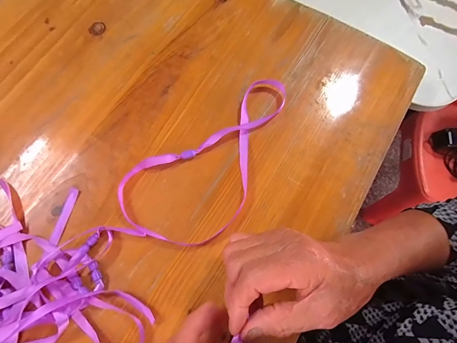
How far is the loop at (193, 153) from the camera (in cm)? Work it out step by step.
Edge pixels: (121, 209), (286, 93)
Physical size ≈ 22.2 cm
Size in the image = √((286 - 121)² + (209 - 93)²) = 202 px
Focal length ≈ 260 px
Depth = focal length · physical size / size in the image = 260 · 22.2 / 202 = 28.6 cm
